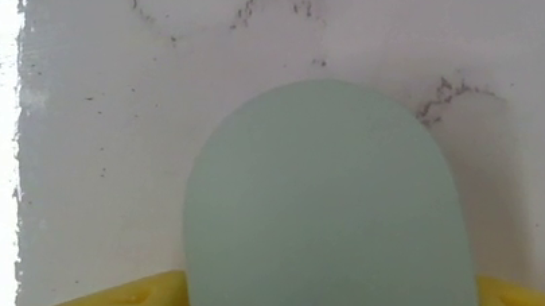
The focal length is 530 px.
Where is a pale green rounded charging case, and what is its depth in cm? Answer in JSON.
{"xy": [333, 293], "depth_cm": 6.8}
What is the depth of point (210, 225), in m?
0.071
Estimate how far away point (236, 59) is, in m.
0.099
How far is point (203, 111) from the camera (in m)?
0.098
